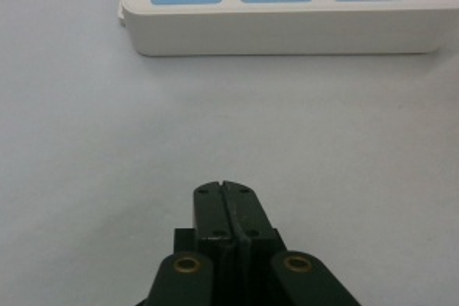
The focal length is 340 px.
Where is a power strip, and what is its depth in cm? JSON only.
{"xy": [284, 25], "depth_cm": 16.1}
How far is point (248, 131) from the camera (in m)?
0.165
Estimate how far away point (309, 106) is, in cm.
17.0
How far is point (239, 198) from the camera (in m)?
0.103
